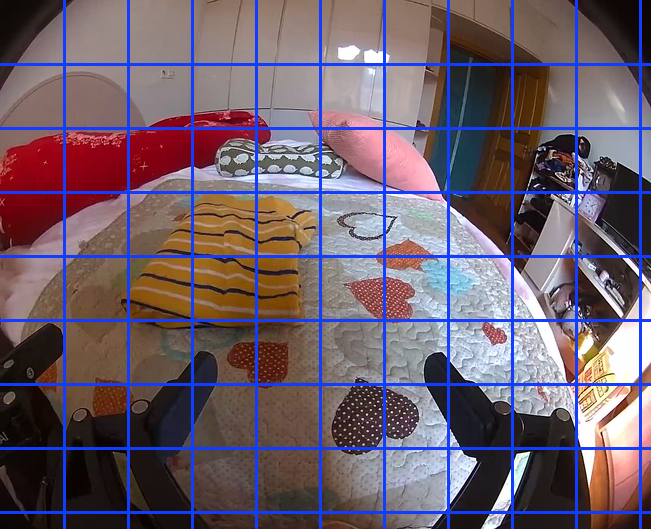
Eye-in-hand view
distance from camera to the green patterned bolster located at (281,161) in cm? About 69.3 centimeters.
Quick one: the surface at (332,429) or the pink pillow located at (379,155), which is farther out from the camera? The pink pillow located at (379,155).
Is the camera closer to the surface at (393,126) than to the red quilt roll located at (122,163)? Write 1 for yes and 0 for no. 0
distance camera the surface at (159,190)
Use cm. About 55.2 centimeters.
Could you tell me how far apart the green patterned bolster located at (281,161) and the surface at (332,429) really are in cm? About 71.9 centimeters.
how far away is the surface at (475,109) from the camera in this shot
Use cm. About 211.2 centimeters.
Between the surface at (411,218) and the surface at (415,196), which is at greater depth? The surface at (415,196).
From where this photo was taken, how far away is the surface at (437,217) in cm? About 57.8 centimeters.
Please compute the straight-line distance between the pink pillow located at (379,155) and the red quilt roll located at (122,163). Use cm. About 74.7 centimeters.
